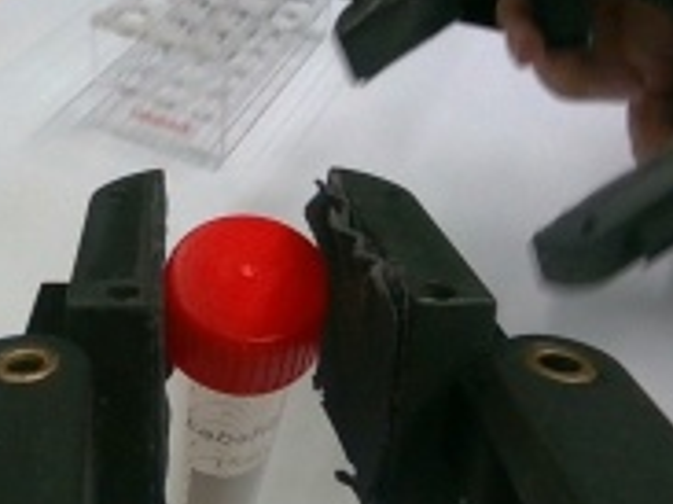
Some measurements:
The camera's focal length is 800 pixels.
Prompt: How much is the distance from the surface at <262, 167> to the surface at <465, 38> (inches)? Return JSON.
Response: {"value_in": 7.8}

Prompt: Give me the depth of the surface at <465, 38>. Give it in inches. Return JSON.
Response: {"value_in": 22.0}

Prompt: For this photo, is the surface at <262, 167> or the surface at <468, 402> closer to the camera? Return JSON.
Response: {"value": "surface at <468, 402>"}

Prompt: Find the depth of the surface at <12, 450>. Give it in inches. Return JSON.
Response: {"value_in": 2.3}

